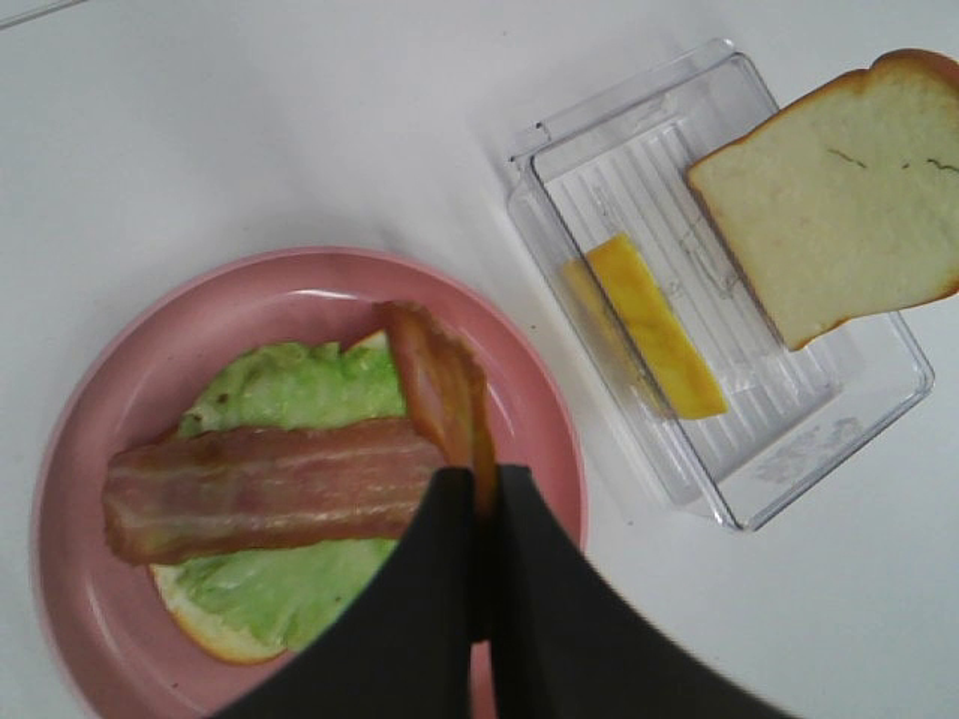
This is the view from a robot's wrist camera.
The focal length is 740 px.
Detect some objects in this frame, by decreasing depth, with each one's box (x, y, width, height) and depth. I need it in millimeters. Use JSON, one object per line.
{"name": "clear plastic container", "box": [509, 40, 425, 489], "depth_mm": 383}
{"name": "bread slice", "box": [686, 49, 273, 300], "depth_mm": 329}
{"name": "yellow cheese slice", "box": [565, 232, 162, 187], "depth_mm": 292}
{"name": "green lettuce leaf", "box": [175, 343, 230, 307], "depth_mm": 273}
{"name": "bread slice", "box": [148, 330, 240, 335], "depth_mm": 270}
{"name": "pink plate", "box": [34, 247, 550, 472], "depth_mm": 269}

